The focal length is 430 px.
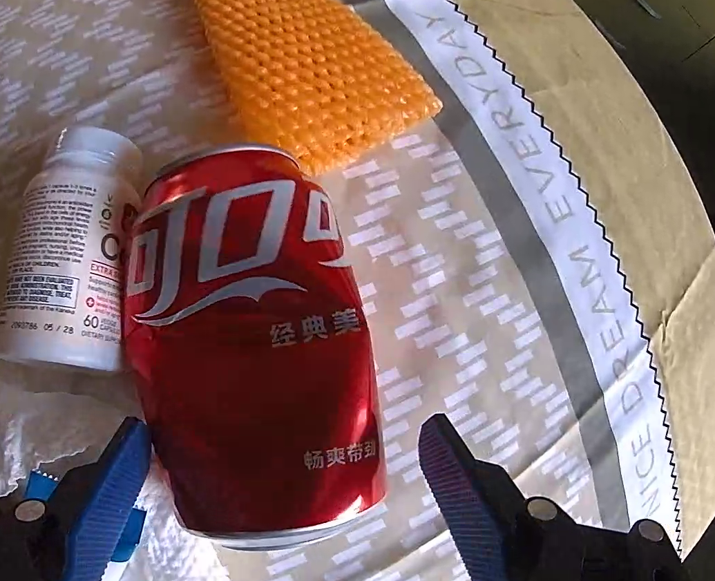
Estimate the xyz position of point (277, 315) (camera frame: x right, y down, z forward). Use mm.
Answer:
(-23, 7, 119)

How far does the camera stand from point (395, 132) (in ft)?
0.669

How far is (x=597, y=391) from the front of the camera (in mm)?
206

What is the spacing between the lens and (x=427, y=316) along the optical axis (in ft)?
0.621

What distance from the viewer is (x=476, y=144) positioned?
215 mm

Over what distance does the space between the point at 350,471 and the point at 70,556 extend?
3.13 inches

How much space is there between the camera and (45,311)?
11.0cm

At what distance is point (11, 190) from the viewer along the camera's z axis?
0.509 ft

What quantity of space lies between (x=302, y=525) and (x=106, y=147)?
0.489ft

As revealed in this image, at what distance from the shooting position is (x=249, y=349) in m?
0.116

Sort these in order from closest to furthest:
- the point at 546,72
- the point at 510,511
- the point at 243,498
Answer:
the point at 510,511
the point at 243,498
the point at 546,72

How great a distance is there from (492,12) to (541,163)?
0.127 m

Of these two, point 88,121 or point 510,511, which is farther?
point 88,121

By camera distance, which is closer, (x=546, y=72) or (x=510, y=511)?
(x=510, y=511)

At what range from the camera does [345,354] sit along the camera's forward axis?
0.122 meters

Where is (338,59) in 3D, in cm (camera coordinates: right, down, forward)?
(-0.4, -10.7, 17.7)

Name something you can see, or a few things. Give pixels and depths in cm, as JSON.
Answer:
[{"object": "pill bottle", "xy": [70, 255], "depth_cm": 11.9}, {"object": "red cola can", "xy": [256, 338], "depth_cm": 11.7}]

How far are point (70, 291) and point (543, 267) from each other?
8.42 inches
